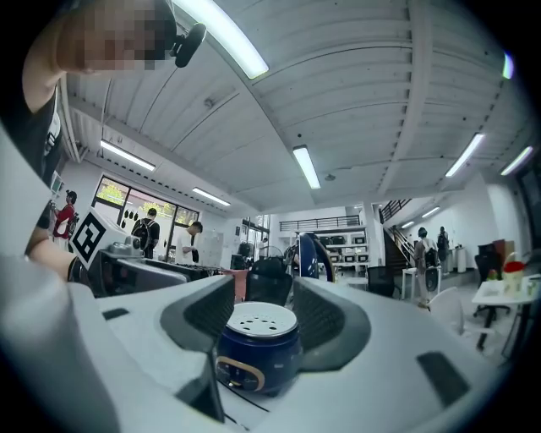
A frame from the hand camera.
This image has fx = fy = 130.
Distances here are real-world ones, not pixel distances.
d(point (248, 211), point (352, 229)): 3.3 metres.
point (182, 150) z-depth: 2.0 metres.
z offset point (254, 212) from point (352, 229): 1.8 metres.
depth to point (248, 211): 4.6 metres.
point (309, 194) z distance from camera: 3.1 metres.
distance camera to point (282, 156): 2.1 metres.
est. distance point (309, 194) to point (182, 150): 3.0 metres.
